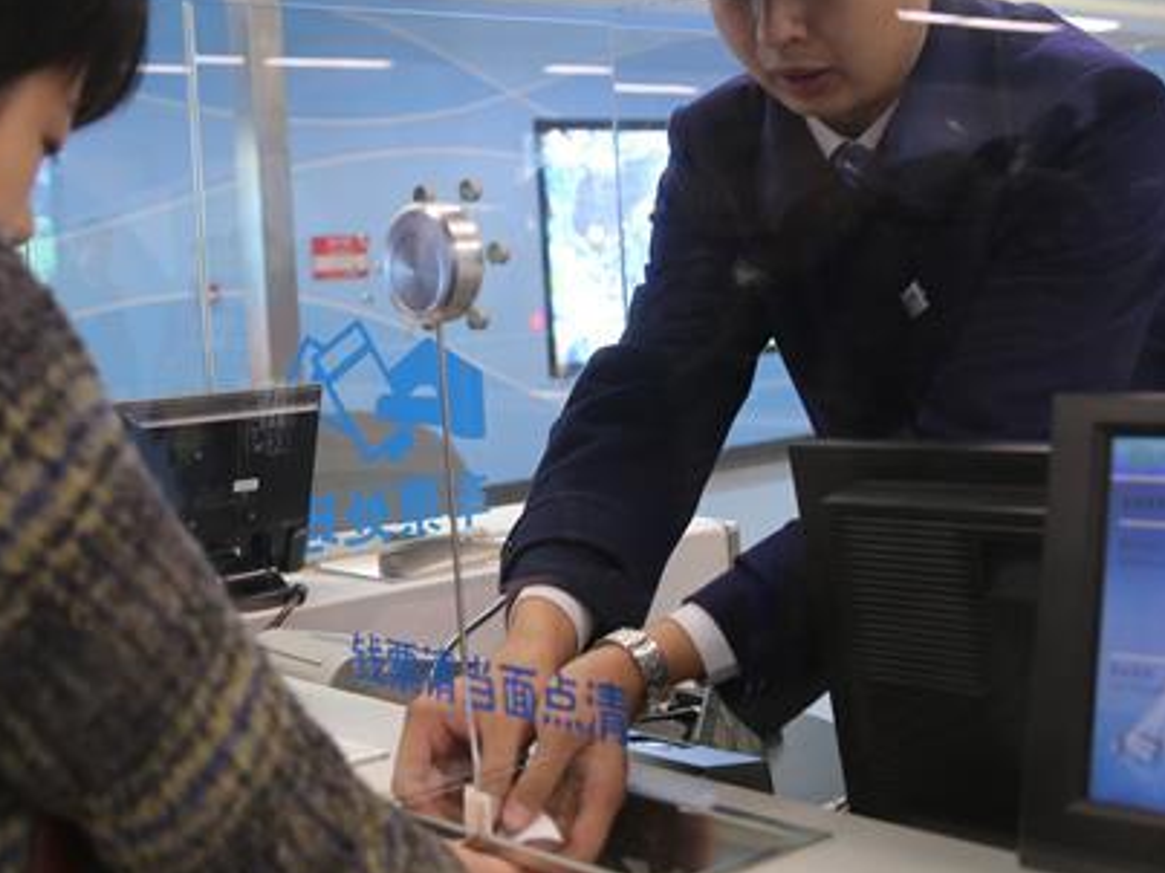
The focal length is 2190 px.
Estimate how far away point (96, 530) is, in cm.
96.4
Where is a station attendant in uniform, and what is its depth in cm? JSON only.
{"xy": [839, 258], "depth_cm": 194.7}
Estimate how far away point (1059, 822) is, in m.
1.174
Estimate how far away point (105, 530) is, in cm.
96.7
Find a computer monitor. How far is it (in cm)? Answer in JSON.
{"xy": [926, 622], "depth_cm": 141.3}
